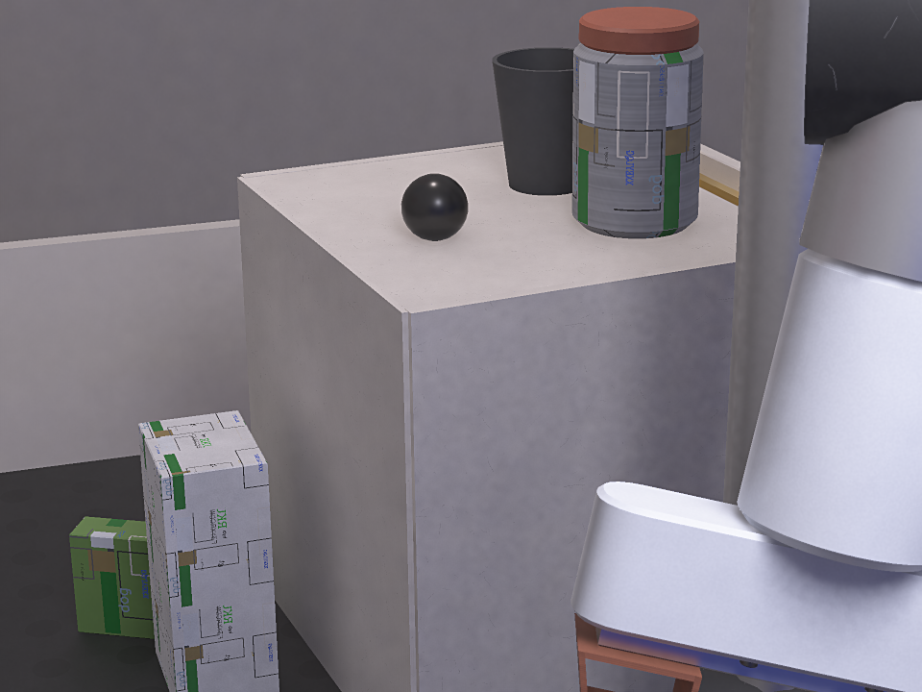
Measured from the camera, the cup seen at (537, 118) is 1.207m away.
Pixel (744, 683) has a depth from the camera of 0.947m.
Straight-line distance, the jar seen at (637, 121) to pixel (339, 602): 0.355m.
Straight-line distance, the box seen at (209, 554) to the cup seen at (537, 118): 0.337m.
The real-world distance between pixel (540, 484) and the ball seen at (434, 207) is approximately 0.172m.
